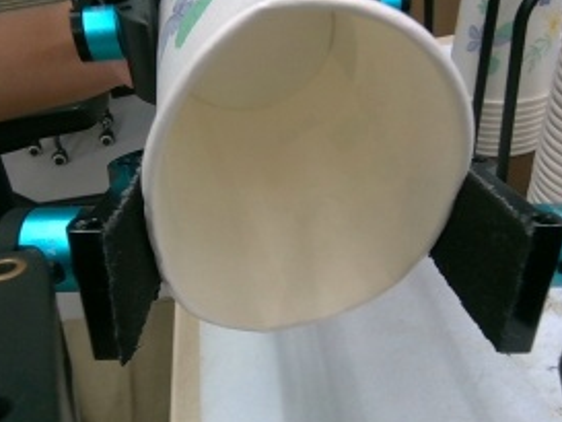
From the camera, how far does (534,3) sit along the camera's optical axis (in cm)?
21.9

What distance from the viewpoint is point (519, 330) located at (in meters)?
0.085

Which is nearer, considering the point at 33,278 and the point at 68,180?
the point at 33,278

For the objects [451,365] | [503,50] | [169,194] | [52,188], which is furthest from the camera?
[52,188]

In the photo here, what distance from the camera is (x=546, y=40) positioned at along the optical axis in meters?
0.275

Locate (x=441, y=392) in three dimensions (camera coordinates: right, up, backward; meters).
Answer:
(0.068, -0.077, -0.194)

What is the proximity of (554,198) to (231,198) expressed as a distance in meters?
0.187

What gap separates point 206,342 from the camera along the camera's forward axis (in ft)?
0.753

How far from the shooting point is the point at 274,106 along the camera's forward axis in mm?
150

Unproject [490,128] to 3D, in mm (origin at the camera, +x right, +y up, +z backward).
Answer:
(140, 55, -305)

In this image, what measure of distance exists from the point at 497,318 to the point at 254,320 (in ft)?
0.160

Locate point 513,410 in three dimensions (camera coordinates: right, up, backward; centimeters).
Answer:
(9.3, -8.0, -18.5)

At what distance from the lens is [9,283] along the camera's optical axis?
63 mm

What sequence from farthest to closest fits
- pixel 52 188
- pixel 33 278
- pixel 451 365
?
pixel 52 188 → pixel 451 365 → pixel 33 278

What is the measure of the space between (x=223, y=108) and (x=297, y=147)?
36 mm

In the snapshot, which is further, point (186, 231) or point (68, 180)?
point (68, 180)

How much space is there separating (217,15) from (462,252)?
6.7 centimetres

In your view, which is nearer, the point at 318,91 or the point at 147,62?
the point at 147,62

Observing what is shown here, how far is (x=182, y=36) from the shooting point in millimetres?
75

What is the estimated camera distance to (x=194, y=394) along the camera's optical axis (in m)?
0.207

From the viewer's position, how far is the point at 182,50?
70 millimetres

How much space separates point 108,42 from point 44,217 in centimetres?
6.0

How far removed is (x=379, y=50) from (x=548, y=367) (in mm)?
171
